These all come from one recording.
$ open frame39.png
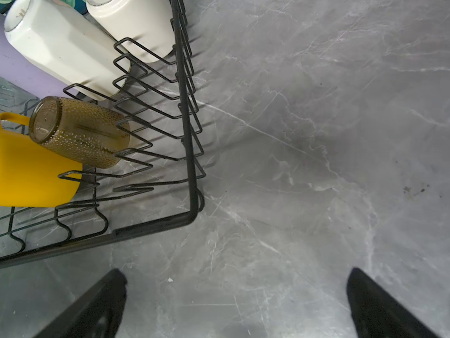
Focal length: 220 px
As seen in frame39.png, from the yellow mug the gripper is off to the right.
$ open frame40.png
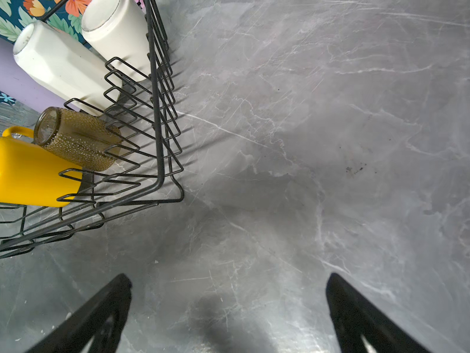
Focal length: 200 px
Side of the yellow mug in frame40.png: left.
